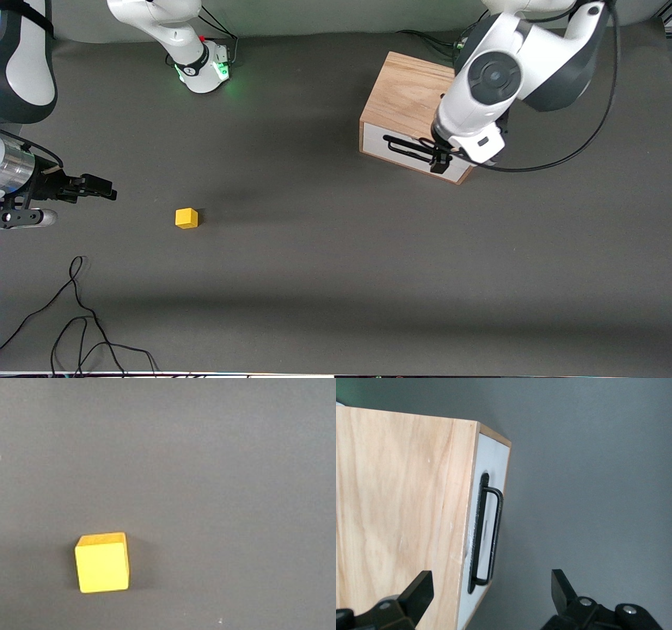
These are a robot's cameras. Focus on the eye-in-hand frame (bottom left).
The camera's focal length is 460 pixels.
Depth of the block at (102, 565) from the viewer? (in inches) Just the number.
18.4
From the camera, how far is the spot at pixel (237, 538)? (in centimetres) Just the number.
52.8
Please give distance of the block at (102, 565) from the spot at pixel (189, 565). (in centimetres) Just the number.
10.9
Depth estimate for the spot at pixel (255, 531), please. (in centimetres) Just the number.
52.8
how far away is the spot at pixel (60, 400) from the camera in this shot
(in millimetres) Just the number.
492
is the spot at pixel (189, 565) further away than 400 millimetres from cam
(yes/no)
Yes.
